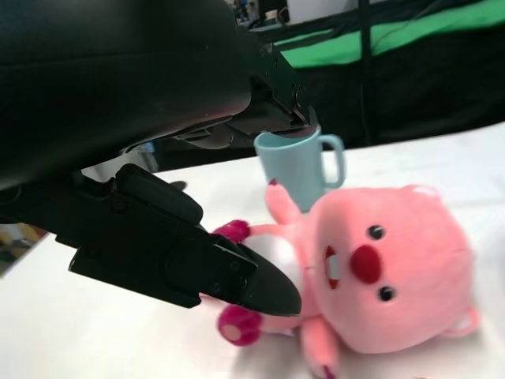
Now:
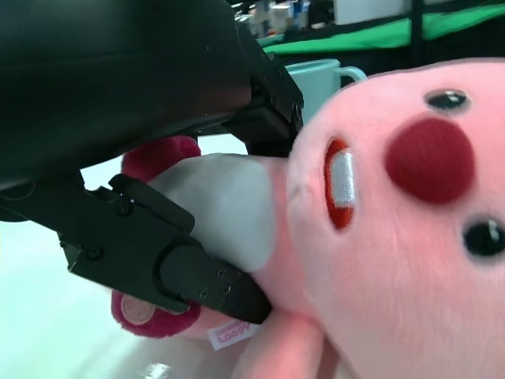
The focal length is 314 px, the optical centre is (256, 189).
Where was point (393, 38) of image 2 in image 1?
[347, 55]
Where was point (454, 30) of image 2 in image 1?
[396, 47]
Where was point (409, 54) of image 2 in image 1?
[361, 67]
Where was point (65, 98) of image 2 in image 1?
on the gripper
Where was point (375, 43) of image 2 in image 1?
[333, 60]
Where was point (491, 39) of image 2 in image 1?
[426, 55]
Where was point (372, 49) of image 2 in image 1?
[330, 65]
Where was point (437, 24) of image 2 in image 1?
[382, 42]
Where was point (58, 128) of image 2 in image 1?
on the gripper
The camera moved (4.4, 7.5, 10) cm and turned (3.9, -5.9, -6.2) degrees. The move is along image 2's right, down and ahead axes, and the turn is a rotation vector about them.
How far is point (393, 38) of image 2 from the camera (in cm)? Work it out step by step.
Match in image 1: (347, 55)
Lens distortion: small
Corrected for the turn = (347, 55) rotated by (-3.9, 5.9, 6.2) degrees = (394, 87)
Disparity in y = 87 - 38 = 49 px
Pixels from centre = 87 - 189 = -102 px
Depth = (focal length * move down - pixels from centre * move ahead) / disparity = (314 * 7.5 - (-102) * 10) / 49 = (2355 - (-1020)) / 49 = 3375 / 49 = 68.9 cm
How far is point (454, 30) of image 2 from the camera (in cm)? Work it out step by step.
Match in image 1: (396, 47)
Lens distortion: small
Corrected for the turn = (396, 47) rotated by (-3.9, 5.9, 6.2) degrees = (446, 83)
Disparity in y = 83 - 30 = 53 px
Pixels from centre = 83 - 189 = -106 px
Depth = (focal length * move down - pixels from centre * move ahead) / disparity = (314 * 7.5 - (-106) * 10) / 53 = (2355 - (-1060)) / 53 = 3415 / 53 = 64.4 cm
